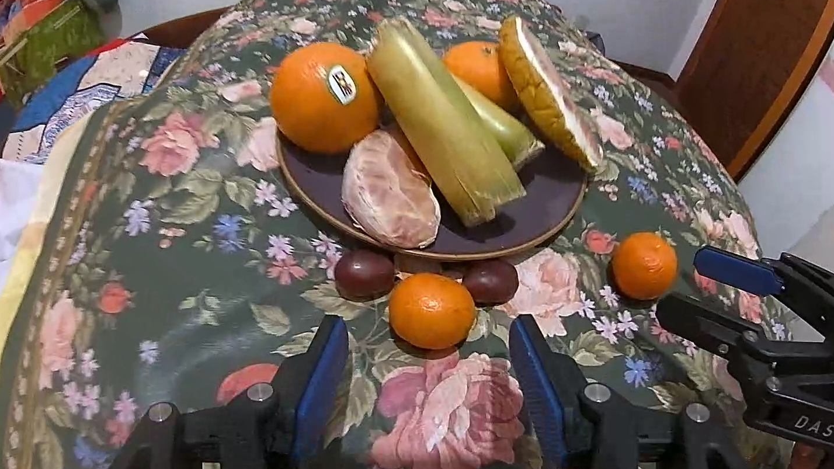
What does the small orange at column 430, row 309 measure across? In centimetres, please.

3.3 cm

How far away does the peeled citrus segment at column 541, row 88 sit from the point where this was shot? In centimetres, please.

18.6 cm

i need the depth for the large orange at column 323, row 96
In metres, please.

0.161 m

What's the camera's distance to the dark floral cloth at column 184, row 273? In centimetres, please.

13.9 cm

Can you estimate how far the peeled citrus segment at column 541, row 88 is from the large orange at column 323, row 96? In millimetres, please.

118 mm

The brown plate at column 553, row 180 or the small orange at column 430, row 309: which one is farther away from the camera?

The brown plate

